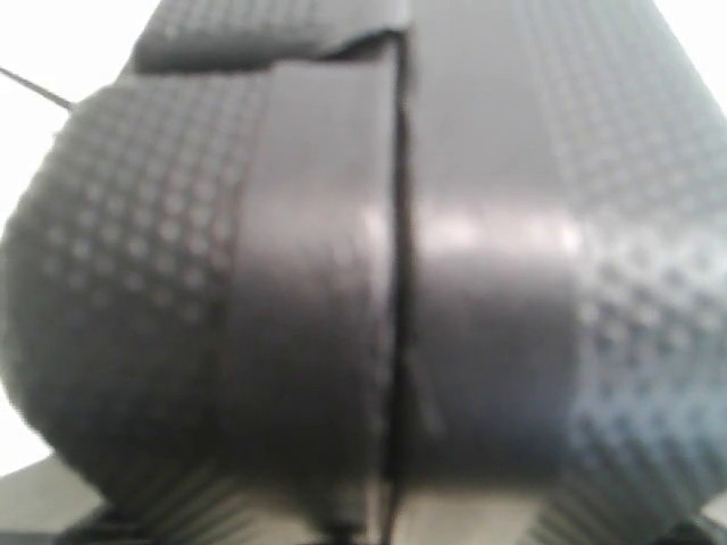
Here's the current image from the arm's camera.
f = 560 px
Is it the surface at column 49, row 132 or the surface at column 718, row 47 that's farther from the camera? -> surface at column 718, row 47
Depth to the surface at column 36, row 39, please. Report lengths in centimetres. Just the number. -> 31.2
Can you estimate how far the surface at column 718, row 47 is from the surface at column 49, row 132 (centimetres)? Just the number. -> 52.4
